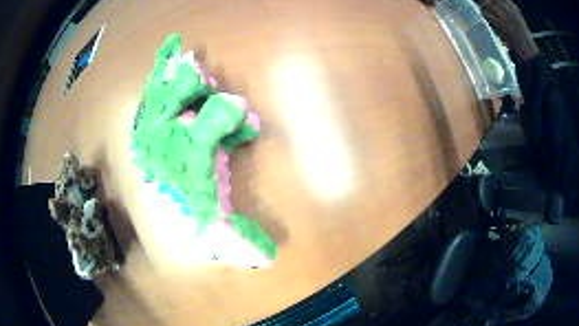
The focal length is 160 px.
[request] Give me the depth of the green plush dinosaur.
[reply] Seen from the camera, the green plush dinosaur lies at a depth of 4.9 inches.
